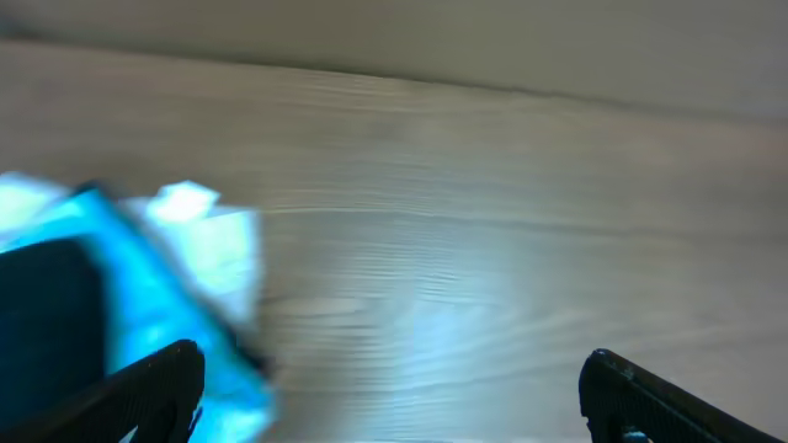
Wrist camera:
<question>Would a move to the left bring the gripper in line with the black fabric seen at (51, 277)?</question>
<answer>yes</answer>
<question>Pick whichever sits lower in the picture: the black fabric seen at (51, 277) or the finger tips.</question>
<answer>The finger tips.</answer>
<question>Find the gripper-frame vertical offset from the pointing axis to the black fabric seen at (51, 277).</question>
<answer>Down by 3 inches.</answer>
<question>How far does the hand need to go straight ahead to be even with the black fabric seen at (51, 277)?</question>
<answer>Roughly 6 inches.</answer>
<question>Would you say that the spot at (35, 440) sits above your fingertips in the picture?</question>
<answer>No.</answer>
